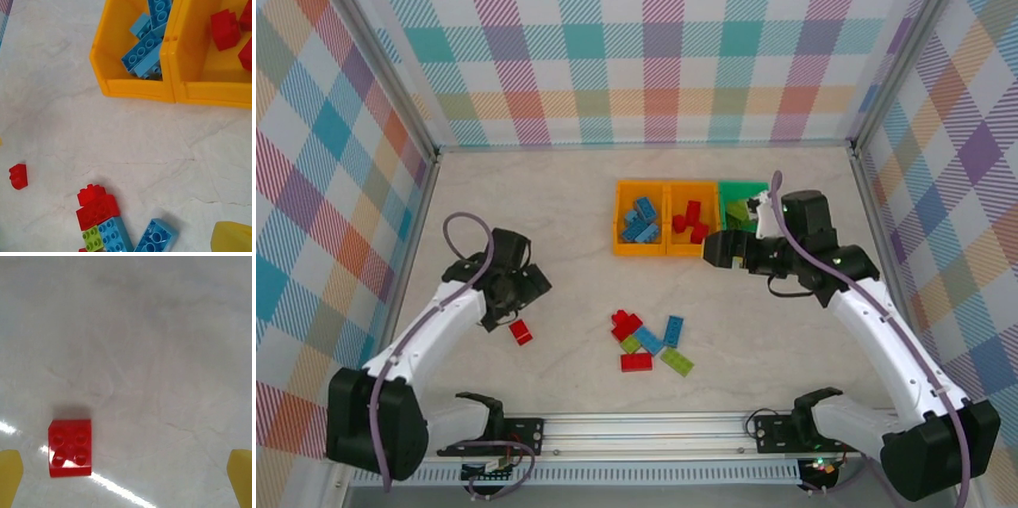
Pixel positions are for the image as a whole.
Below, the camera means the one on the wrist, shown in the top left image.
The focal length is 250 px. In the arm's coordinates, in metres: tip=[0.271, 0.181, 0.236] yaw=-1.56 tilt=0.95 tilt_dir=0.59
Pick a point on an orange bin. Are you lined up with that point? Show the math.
Orange bin: at (133, 87)
Going straight down, the gripper lands at: (229, 220)
Error right in the picture: about -0.085 m
Error up in the picture: about 0.173 m
Picture right, in the arm's axes = (cos(yaw), sin(yaw)) = (cos(-1.56), sin(-1.56)) = (0.011, -1.000)
Picture up, in the arm's axes = (-sin(yaw), cos(yaw)) = (1.000, 0.011)
Move = error right * picture right + error up * picture up = -0.085 * (0.011, -1.000) + 0.173 * (1.000, 0.011) = (0.172, 0.087) m
New position = tip + move = (0.271, 0.181) + (0.172, 0.087) = (0.443, 0.268) m
Distance to move = sqrt(0.172^2 + 0.087^2) = 0.193 m
Lined up (within 0.02 m)? 0.193 >= 0.02, so no
